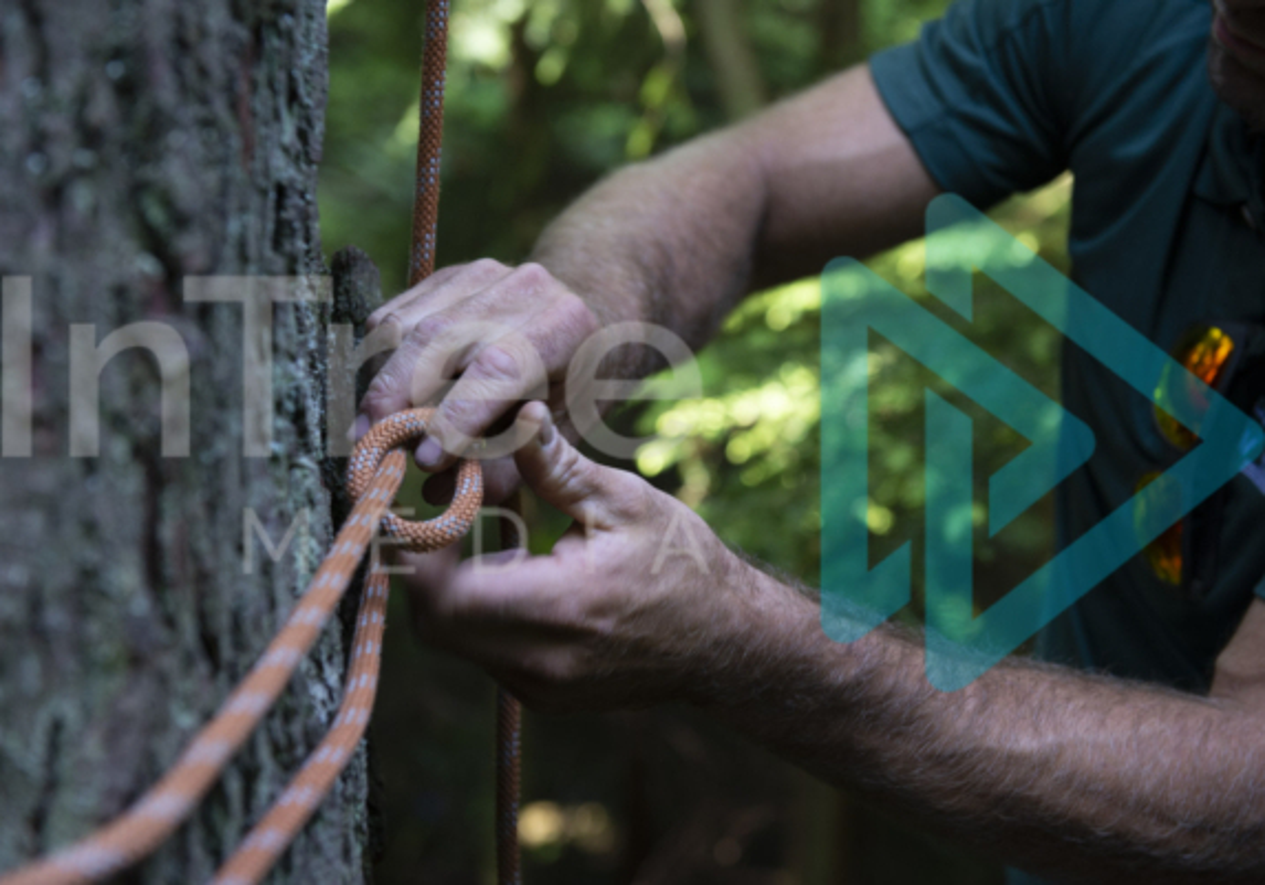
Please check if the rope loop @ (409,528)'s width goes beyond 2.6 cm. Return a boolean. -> True
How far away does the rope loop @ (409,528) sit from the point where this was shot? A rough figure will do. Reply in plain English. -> The rope loop @ (409,528) sits about 55 cm away.
